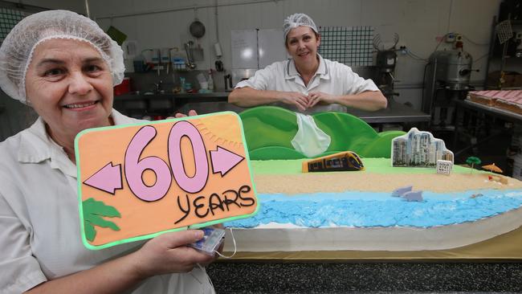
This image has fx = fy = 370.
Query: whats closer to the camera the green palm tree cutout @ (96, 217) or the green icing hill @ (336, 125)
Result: The green palm tree cutout, it seems.
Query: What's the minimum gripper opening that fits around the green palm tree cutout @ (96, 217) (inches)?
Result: 3.2 inches, roughly.
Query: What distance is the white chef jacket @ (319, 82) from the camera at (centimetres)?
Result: Maybe 166.4 centimetres.
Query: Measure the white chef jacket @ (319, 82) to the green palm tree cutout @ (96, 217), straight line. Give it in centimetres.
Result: 119.5 centimetres
